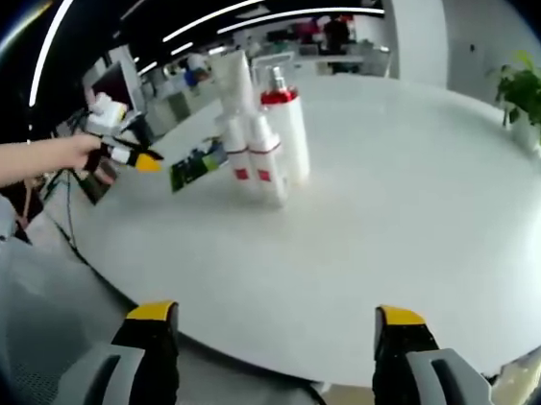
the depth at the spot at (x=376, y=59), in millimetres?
About 1465 mm.
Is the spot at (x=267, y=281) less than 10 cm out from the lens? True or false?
False.
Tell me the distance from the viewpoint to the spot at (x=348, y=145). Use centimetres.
About 33.1 cm.
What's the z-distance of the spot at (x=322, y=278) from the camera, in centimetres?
About 17.4 cm.
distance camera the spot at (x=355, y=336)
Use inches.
About 5.0 in.
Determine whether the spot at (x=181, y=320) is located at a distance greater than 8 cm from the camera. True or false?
True.
